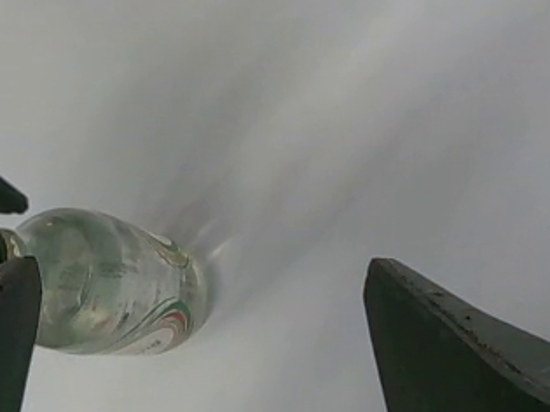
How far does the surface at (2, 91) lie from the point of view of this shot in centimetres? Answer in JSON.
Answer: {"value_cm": 46.0}
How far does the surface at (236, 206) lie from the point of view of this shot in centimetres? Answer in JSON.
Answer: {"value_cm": 39.4}
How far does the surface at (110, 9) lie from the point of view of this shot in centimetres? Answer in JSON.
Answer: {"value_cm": 44.8}
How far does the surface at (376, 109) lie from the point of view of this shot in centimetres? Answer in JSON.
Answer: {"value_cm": 38.3}
